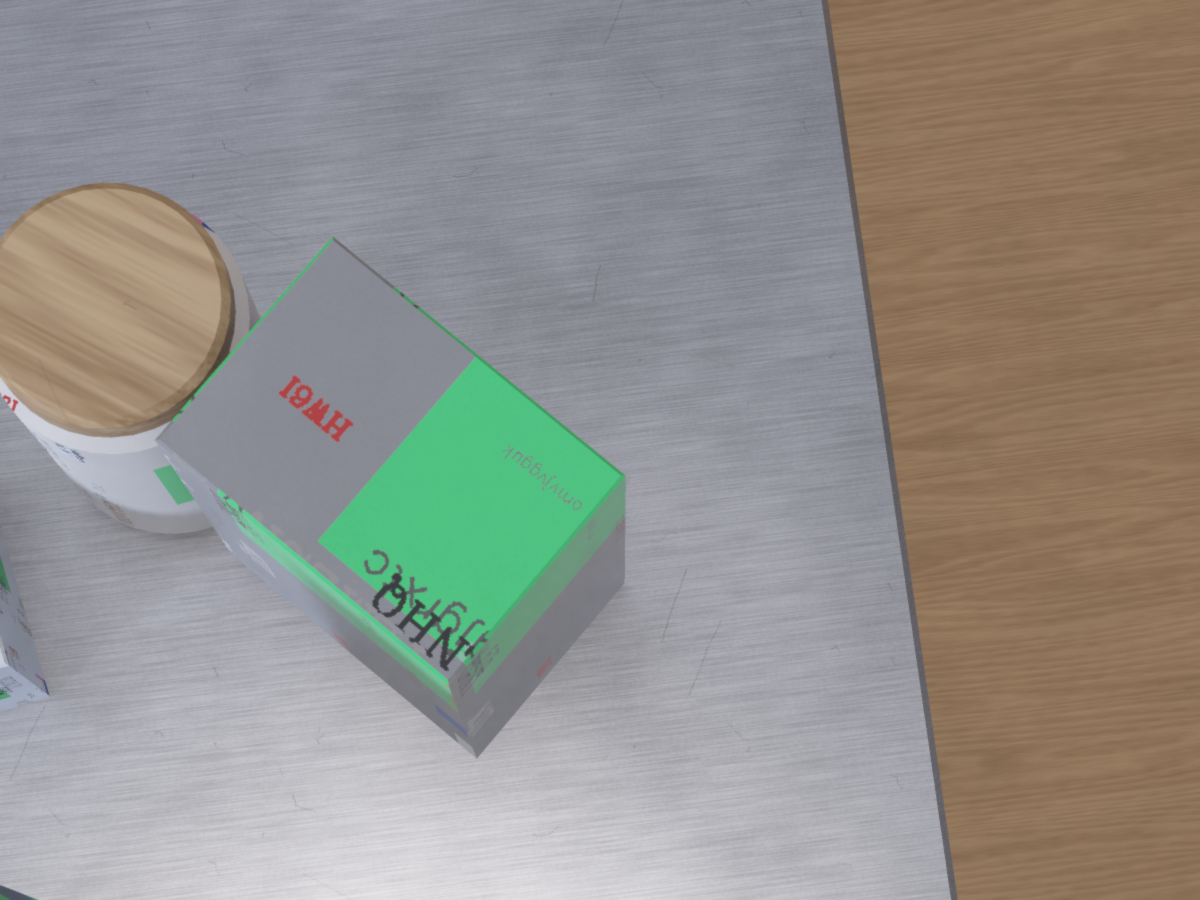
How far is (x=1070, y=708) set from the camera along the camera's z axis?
1587mm

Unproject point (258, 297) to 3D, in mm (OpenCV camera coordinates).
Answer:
(-94, -42, 947)

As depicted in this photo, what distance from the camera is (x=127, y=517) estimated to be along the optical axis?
912 mm

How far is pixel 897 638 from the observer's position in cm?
92.8

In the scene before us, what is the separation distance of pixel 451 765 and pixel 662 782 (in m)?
0.057

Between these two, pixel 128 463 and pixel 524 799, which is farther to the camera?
pixel 524 799

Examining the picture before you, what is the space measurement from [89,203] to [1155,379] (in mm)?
892

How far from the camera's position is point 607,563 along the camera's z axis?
2.838ft

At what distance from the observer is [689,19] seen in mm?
962

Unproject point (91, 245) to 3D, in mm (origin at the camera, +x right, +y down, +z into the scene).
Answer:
(-119, -48, 808)

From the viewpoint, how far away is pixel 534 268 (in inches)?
37.35

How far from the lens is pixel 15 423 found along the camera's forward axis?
0.941 m

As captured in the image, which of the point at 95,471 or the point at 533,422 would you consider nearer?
the point at 533,422

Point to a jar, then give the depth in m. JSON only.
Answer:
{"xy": [116, 339], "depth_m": 0.803}

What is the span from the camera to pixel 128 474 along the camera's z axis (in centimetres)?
84.4

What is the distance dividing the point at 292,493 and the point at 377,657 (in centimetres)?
9.7

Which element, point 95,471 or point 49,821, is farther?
point 49,821

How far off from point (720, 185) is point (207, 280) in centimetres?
19.6
